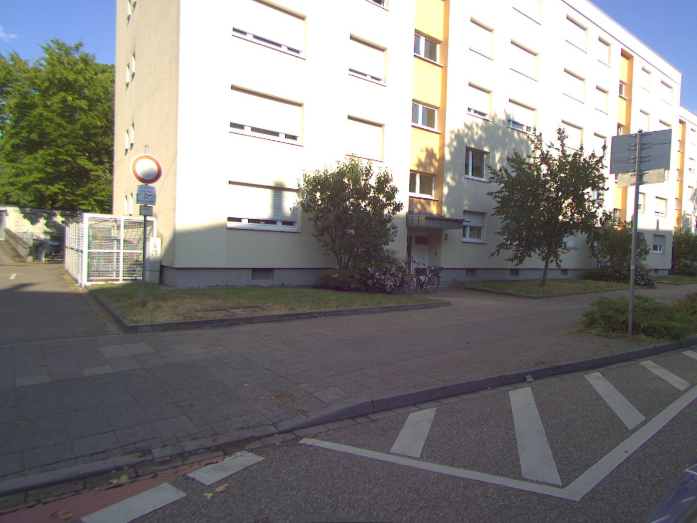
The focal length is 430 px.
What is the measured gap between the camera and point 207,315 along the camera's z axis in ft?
26.7

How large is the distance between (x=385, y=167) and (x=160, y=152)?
7.80 meters

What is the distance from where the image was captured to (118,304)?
29.7ft

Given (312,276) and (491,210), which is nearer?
(312,276)

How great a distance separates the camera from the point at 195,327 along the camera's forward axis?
24.3ft

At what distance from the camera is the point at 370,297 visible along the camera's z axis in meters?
11.6

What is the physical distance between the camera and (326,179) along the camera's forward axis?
12924mm

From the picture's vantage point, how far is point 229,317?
313 inches

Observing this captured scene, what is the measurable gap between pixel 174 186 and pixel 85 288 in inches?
155

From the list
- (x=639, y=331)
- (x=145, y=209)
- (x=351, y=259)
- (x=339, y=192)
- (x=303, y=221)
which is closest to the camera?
(x=639, y=331)

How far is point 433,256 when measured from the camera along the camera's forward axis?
18783 mm

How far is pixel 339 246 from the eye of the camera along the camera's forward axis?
13.2 m

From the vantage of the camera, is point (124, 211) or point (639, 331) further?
point (124, 211)

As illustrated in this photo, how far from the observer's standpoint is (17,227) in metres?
35.0

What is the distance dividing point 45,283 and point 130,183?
4.99 m

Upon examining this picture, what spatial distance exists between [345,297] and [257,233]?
4039mm

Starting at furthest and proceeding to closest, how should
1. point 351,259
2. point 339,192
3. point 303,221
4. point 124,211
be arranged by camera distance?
point 124,211
point 303,221
point 351,259
point 339,192

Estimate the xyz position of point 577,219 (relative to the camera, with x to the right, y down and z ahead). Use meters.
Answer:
(9.00, -1.60, 16.84)

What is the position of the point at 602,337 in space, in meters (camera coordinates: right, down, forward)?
(4.72, 1.35, 8.01)

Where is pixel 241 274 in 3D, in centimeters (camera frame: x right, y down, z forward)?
(-328, 39, 1329)

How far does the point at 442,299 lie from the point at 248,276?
601 cm

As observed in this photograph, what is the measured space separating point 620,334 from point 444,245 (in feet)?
34.2

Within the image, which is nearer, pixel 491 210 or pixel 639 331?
pixel 639 331
